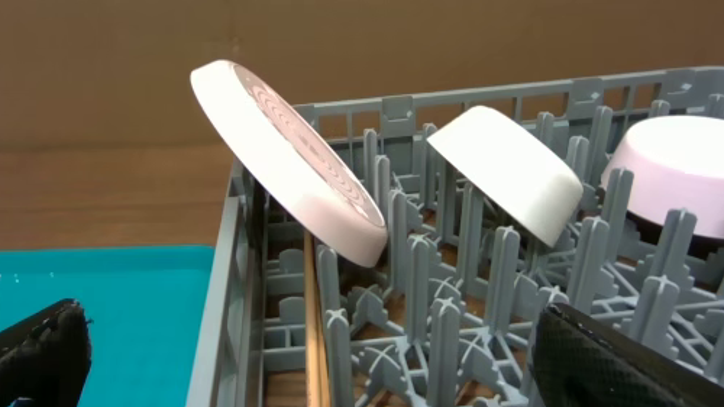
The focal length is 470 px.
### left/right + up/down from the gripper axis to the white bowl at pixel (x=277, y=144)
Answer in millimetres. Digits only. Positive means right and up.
(-18, -28)

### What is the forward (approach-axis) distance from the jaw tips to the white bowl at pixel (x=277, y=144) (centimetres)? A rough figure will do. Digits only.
16

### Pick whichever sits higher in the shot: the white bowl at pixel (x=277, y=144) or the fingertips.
the white bowl at pixel (x=277, y=144)

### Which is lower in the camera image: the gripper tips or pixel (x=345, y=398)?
pixel (x=345, y=398)

